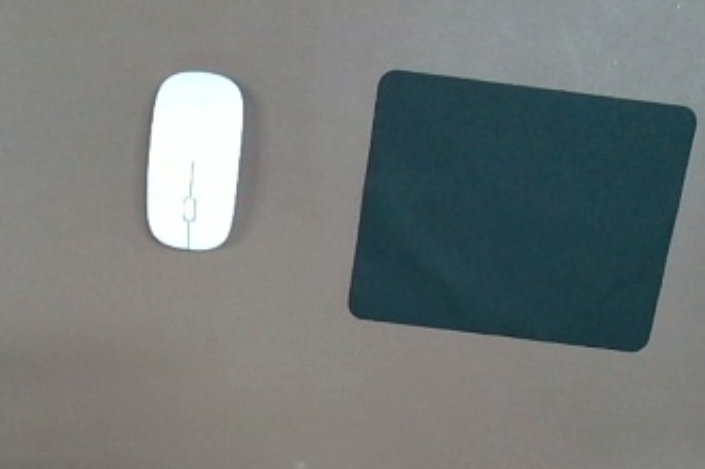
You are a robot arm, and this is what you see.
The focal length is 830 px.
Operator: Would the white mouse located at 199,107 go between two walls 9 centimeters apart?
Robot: yes
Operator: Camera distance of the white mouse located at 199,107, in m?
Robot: 0.527 meters
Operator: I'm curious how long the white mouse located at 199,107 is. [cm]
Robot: 11.1 centimeters
